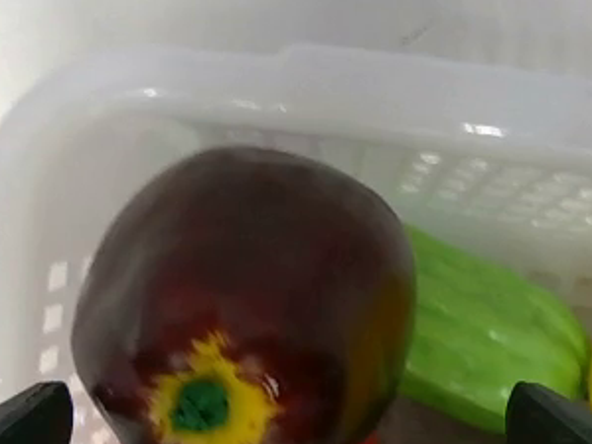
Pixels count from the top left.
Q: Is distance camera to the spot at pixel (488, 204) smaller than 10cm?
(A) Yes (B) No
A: (B) No
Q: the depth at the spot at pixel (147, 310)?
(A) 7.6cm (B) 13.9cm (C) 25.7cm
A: (B) 13.9cm
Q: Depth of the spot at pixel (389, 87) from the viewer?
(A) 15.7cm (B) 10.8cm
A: (A) 15.7cm
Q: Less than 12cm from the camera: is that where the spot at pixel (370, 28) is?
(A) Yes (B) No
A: (B) No
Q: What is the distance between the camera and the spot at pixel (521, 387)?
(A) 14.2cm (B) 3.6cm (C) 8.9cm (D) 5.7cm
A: (A) 14.2cm
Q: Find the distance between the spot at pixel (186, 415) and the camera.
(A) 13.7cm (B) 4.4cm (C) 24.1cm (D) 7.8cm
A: (A) 13.7cm
